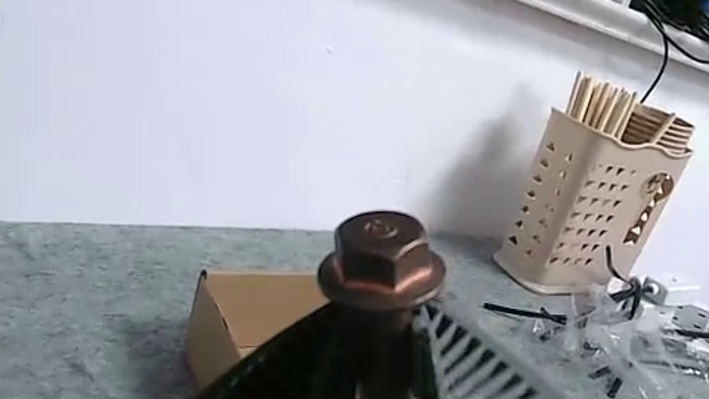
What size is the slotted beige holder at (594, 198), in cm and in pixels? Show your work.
Physical size ≈ 15.4 cm
Edges: (557, 293), (618, 141)
Size in pixels = √((618 − 557)² + (293 − 141)²) = 164 px
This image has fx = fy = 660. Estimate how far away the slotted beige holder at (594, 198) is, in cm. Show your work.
Depth = focal length × physical size ÷ size in pixels = 660 × 15.4 ÷ 164 = 62.0 cm
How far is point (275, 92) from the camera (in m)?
0.515
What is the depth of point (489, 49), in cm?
61.8
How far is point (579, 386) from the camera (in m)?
0.479
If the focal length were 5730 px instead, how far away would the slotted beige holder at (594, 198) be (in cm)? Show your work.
Depth = focal length × physical size ÷ size in pixels = 5730 × 15.4 ÷ 164 = 538.1 cm
